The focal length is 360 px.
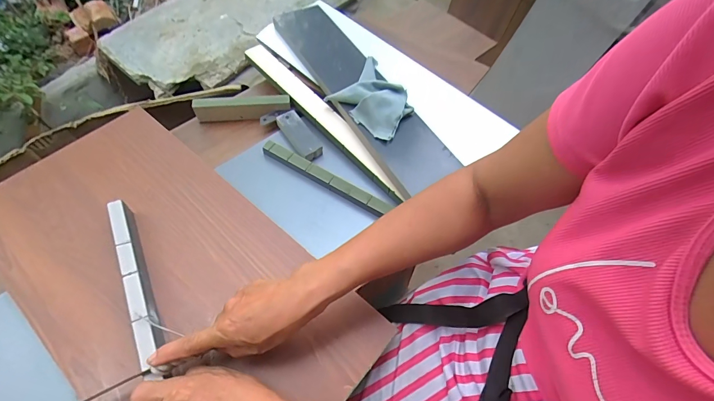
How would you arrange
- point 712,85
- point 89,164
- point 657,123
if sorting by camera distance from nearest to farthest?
1. point 712,85
2. point 657,123
3. point 89,164

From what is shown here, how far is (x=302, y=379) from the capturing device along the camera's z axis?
0.379 meters

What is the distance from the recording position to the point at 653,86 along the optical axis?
0.180m

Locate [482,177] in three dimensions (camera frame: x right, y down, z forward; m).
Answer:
(0.118, -0.021, 0.339)

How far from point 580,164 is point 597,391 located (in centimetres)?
14.0

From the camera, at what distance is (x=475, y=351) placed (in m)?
0.387

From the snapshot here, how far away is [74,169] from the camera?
50.9cm

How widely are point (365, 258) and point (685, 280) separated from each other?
220 mm

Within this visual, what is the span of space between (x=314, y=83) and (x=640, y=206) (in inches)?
19.92

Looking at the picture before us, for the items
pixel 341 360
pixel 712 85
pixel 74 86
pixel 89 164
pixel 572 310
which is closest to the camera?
pixel 712 85

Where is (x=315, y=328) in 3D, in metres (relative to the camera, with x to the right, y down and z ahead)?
(-0.046, 0.142, 0.397)

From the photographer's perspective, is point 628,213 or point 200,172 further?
point 200,172

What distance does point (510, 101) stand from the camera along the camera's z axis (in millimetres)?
1437

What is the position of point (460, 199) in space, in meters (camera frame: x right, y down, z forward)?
(0.098, -0.001, 0.342)

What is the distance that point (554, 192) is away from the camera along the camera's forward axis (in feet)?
0.943

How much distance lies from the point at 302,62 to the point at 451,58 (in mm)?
285

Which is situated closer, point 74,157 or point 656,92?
point 656,92

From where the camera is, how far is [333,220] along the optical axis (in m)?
0.502

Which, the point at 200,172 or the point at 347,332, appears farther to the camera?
the point at 200,172

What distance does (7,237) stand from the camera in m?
0.450

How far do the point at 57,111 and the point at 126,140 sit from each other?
47.08 inches

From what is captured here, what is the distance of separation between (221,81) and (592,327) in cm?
146.1

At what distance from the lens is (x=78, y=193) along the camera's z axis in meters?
0.491
